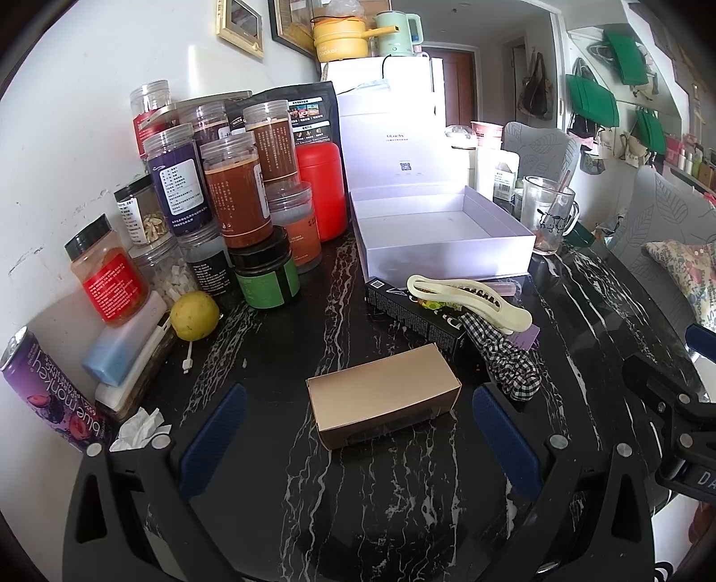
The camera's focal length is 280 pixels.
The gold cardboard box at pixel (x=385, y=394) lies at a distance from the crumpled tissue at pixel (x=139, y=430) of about 0.226m.
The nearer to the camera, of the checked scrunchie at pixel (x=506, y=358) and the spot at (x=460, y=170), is the checked scrunchie at pixel (x=506, y=358).
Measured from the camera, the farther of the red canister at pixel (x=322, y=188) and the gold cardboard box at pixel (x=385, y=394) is the red canister.
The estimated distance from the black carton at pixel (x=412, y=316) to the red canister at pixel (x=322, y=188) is 0.240m.
